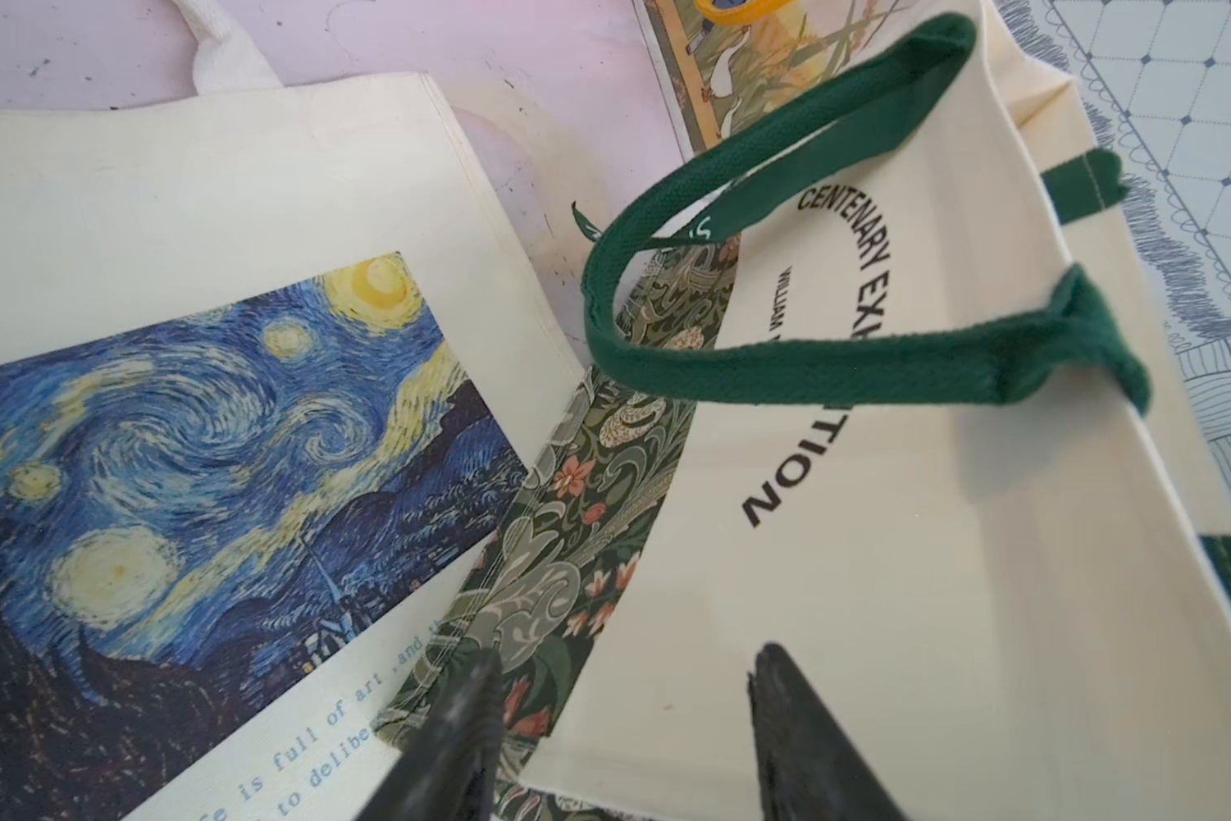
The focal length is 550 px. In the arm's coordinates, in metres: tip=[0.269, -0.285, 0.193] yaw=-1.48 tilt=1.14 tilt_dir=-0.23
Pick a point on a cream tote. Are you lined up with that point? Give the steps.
Cream tote: pixel (108, 185)
Where the gripper would land if it went straight down: (386, 714)
Gap right in the image: about -0.153 m
Gap up in the image: about 0.177 m
Image right, in the arm's axes = (cos(yaw), sin(yaw)) = (cos(-1.48), sin(-1.48)) = (0.091, -0.996)
Image up, in the arm's axes = (-sin(yaw), cos(yaw)) = (0.996, 0.091)
Move = gap right * image right + gap up * image up = -0.153 * (0.091, -0.996) + 0.177 * (0.996, 0.091) = (0.162, 0.168) m
New position = tip + move = (0.269, -0.285) + (0.162, 0.168) = (0.431, -0.117) m
Distance to move = sqrt(0.162^2 + 0.168^2) = 0.233 m
Lined up (within 0.02 m)? 0.233 >= 0.02, so no
